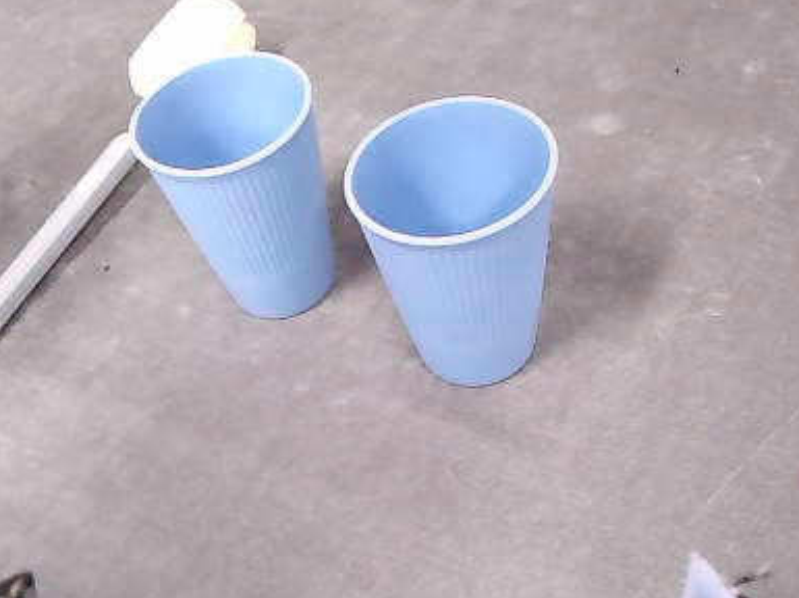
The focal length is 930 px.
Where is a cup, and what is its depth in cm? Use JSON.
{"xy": [449, 185], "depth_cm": 40.7}
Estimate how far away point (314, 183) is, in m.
0.425
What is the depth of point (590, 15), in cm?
56.3
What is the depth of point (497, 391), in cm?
42.7
